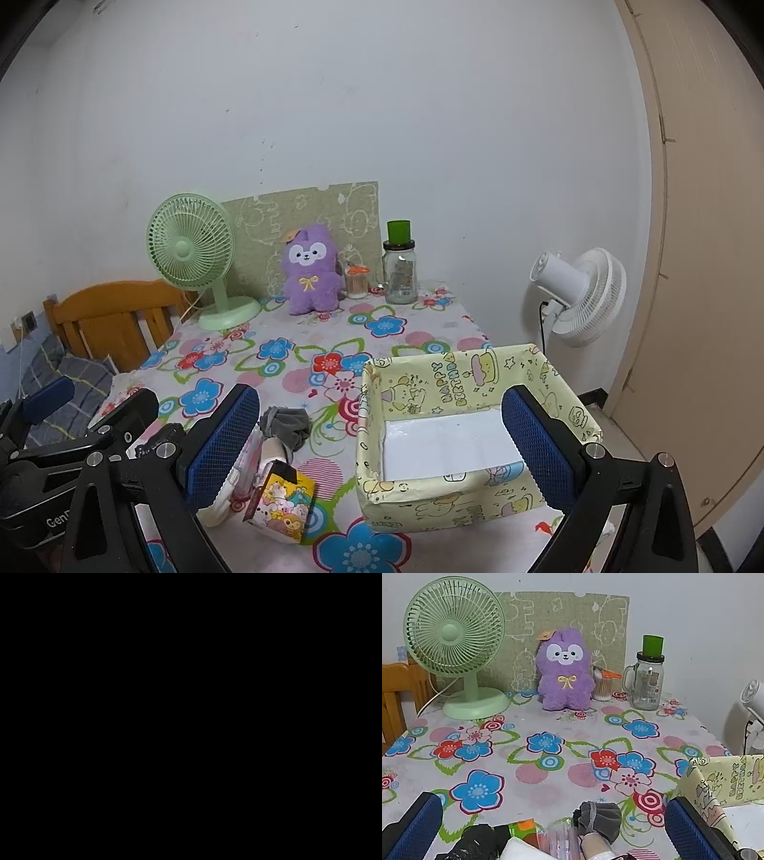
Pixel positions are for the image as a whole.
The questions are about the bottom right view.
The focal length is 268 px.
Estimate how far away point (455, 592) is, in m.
0.447
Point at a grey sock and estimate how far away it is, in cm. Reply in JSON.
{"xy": [600, 818], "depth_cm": 29.2}
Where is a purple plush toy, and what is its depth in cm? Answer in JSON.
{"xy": [564, 670], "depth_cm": 63.0}
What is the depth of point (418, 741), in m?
0.505
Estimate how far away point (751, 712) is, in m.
0.675
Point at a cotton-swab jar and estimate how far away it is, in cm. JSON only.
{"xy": [604, 686], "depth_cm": 68.9}
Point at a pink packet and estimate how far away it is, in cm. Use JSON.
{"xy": [560, 842], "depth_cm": 28.7}
